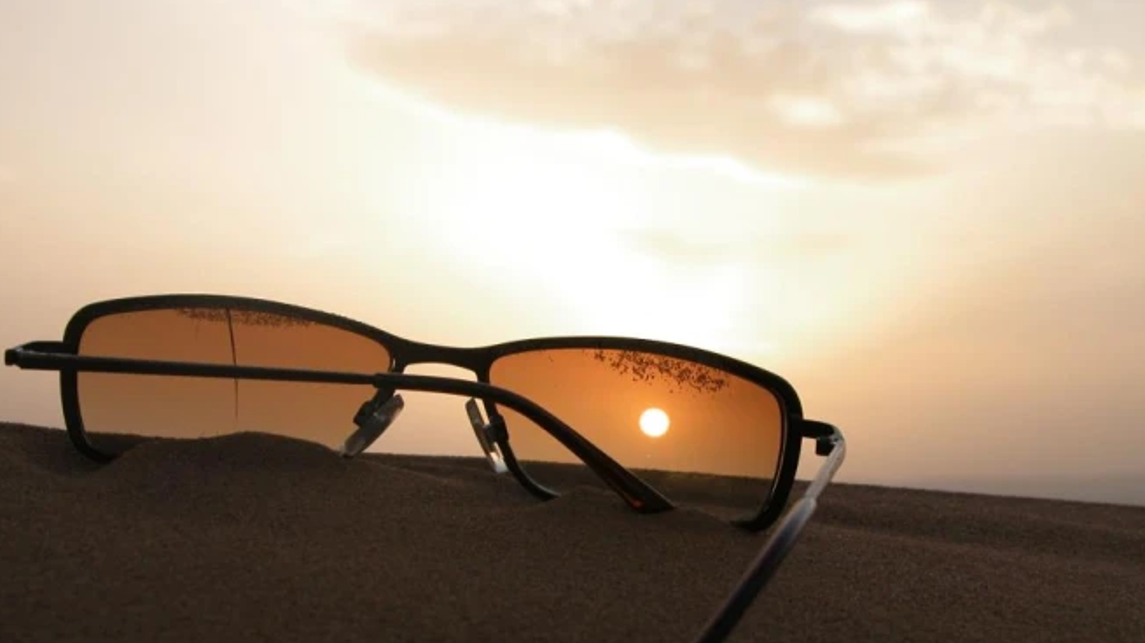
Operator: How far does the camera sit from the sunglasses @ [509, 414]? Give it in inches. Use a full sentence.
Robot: The sunglasses @ [509, 414] has a depth from the camera of 13.2 in.
